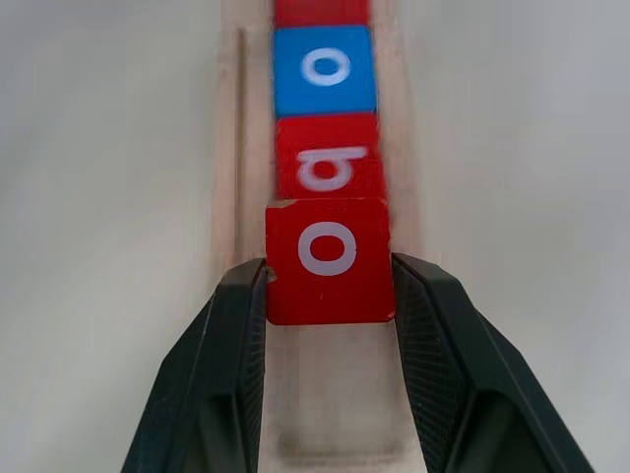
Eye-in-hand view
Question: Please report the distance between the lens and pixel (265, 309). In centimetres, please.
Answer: I'd estimate 9.0 cm.

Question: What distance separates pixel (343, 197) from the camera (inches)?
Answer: Roughly 3.9 in from the viewpoint.

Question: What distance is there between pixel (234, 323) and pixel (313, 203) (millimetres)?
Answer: 39 mm or so.

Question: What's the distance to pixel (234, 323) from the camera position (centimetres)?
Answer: Approximately 6.8 cm.

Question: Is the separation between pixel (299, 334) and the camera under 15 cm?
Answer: Yes

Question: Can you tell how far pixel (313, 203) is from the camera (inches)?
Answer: It's roughly 3.8 in from the lens.

